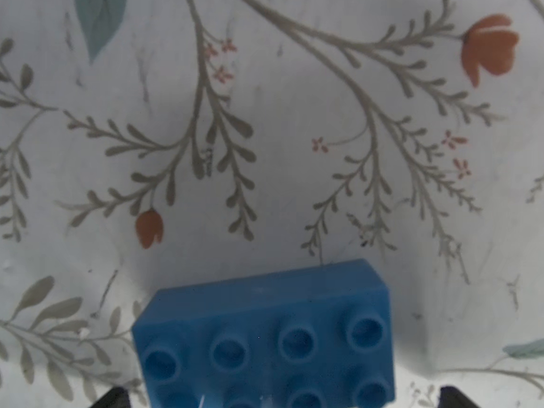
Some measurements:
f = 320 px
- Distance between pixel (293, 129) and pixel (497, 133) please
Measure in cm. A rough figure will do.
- 6 centimeters.
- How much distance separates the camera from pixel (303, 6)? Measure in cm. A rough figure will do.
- 8 centimeters.
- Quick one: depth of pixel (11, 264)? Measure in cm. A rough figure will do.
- 9 centimeters.
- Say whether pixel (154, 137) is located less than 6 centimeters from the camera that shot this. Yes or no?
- No.
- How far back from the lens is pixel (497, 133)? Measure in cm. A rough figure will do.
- 9 centimeters.
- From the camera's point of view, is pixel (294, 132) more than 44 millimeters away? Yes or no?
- Yes.
